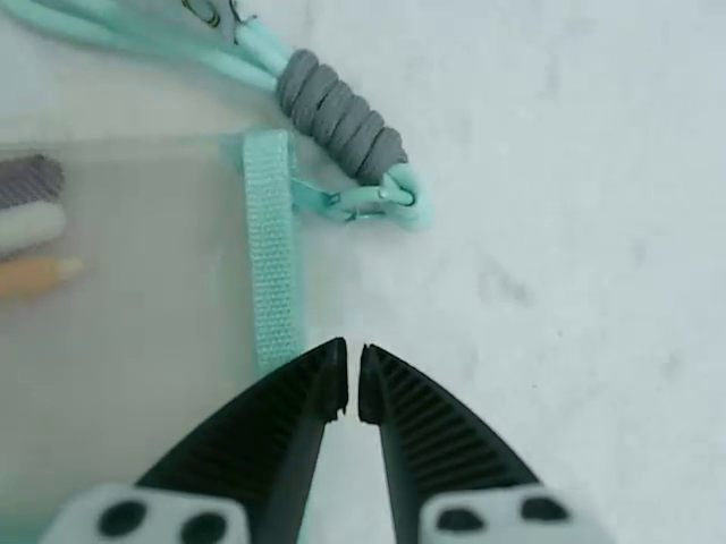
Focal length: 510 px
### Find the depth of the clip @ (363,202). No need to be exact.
Around 15 centimetres.

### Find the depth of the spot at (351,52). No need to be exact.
Around 16 centimetres.

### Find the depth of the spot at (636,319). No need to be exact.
Around 17 centimetres.

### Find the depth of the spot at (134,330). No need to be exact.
Around 16 centimetres.

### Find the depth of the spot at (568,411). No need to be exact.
Around 17 centimetres.

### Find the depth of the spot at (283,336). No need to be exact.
Around 14 centimetres.

